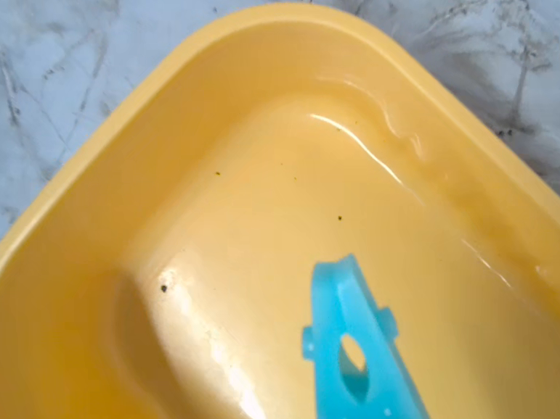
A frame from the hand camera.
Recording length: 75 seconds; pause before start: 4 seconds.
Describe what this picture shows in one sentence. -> A yellow tub with rounded corners and a few dark specks inside sits on a grey marbled surface, with a bright blue piece with an oval hole reaching in from the bottom edge.
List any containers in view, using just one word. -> Tub
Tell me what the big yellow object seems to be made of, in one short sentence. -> It seems to be made of plastic.
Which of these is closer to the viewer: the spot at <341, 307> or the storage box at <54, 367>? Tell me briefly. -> The spot at <341, 307>.
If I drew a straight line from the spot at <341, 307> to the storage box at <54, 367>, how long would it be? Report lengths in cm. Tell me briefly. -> Straight line: 13.2 cm.
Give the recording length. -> 75 seconds
